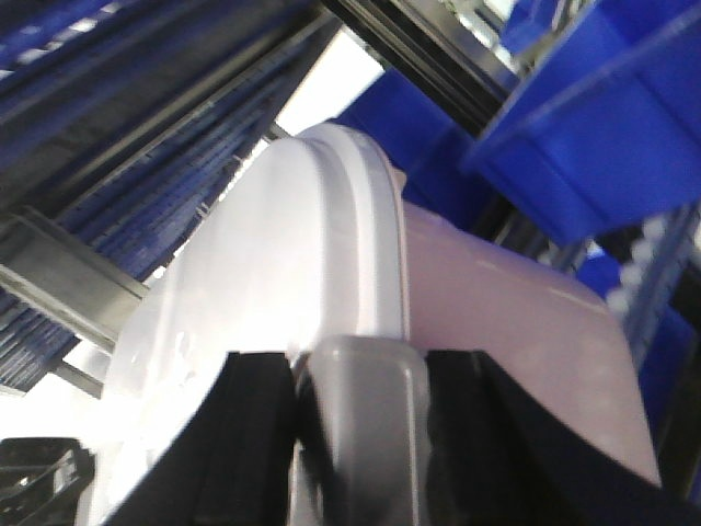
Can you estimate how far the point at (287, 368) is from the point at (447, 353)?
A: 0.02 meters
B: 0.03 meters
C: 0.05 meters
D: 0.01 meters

B

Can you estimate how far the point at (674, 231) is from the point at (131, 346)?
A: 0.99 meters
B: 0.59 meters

B

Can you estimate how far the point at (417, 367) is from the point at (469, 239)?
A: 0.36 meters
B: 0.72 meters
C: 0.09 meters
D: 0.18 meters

C

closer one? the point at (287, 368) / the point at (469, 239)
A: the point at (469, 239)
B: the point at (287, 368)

B

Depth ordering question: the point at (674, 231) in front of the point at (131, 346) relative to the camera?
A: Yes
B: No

B

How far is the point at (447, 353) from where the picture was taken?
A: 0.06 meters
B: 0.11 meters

B

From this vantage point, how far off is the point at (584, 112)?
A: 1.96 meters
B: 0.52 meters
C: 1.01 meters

B

